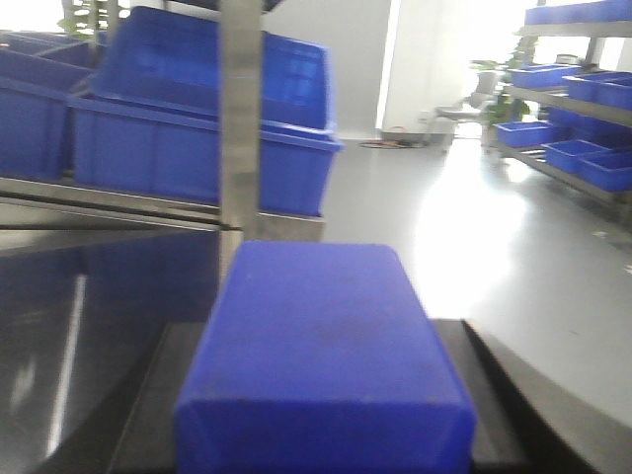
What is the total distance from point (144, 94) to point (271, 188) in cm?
40.6

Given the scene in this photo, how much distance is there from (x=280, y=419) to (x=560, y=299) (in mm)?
2369

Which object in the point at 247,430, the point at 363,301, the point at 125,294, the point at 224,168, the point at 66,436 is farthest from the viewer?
the point at 224,168

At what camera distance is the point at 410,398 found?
0.228 feet

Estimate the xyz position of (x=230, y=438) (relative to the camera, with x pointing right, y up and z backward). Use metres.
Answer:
(-0.012, -0.031, -0.069)

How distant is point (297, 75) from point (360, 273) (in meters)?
1.09

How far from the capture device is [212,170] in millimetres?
886

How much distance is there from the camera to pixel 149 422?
0.08 m

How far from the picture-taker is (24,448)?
0.38 metres

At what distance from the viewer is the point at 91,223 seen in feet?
2.71

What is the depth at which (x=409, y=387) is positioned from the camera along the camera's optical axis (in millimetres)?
72

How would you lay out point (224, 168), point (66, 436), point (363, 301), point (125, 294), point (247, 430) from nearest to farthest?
point (247, 430) < point (363, 301) < point (66, 436) < point (125, 294) < point (224, 168)

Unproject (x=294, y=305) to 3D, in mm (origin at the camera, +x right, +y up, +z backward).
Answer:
(-4, -16, -92)

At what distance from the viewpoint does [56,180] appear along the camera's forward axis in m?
0.90

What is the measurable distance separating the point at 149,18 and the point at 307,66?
0.35 metres

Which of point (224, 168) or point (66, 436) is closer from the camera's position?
point (66, 436)

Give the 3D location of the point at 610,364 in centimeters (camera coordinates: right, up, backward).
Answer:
(105.1, -51.6, -173.6)

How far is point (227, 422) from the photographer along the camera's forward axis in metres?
0.07

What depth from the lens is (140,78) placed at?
1.09 metres

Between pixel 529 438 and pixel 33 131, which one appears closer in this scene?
pixel 529 438

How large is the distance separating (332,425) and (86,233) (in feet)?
2.73

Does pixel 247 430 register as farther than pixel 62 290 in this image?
No

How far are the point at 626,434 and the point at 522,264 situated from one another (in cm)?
261.0
